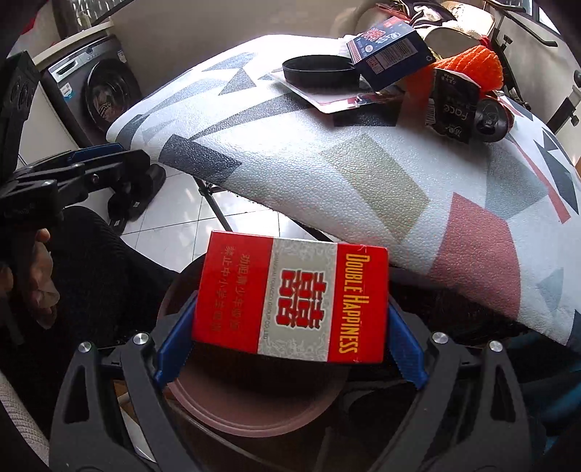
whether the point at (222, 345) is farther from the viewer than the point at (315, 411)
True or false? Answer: false
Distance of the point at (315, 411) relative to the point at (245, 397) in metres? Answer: Looks like 0.113 m.
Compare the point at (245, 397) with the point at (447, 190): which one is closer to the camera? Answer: the point at (447, 190)
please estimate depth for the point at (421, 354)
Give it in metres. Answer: The camera is 0.063 m from the point at (421, 354).
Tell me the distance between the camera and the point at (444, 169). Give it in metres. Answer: Estimated at 0.143 m.
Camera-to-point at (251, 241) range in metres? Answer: The depth is 0.105 m.
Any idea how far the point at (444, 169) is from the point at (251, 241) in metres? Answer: 0.156 m
